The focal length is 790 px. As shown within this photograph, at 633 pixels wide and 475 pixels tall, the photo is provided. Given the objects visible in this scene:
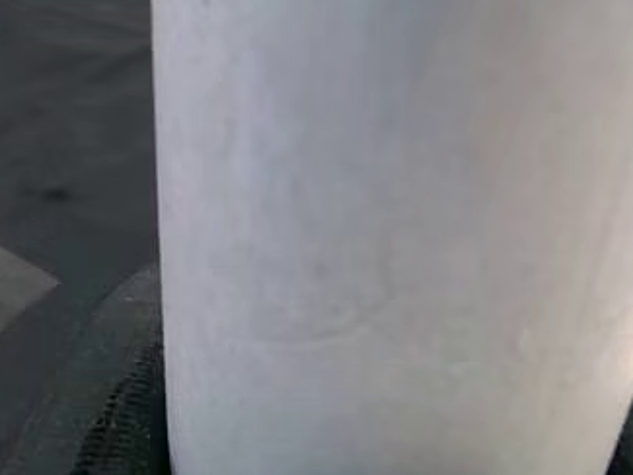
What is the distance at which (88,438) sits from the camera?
0.212 ft

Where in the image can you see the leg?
(433, 187)

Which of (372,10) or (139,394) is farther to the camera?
(139,394)

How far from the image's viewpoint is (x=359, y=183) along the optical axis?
5.0 centimetres

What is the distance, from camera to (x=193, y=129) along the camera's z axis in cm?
5.3

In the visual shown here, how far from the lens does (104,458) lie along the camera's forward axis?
63 millimetres

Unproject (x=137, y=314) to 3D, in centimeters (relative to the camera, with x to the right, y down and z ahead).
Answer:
(-1.7, 0.7, 7.6)

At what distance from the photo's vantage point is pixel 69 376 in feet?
0.229

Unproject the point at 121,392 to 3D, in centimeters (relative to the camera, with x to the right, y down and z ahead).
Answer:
(-1.7, 1.3, 6.8)

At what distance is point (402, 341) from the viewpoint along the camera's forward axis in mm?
53

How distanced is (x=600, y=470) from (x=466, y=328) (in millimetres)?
21

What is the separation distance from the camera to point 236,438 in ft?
0.195

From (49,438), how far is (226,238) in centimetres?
2.5

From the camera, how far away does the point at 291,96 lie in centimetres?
5.0

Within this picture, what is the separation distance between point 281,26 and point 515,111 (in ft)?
0.050
